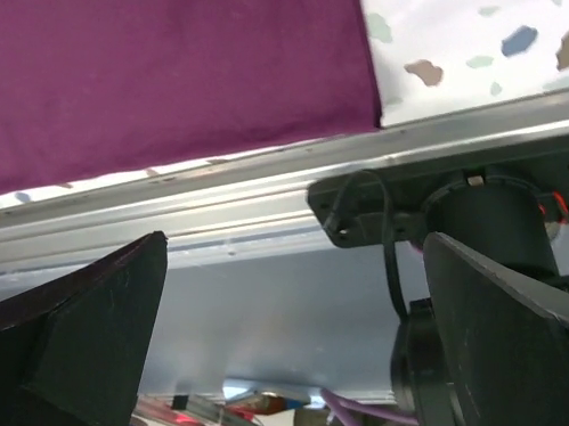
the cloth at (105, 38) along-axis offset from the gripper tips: 10.0 cm.
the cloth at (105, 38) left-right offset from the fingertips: 8.7 cm to the left.
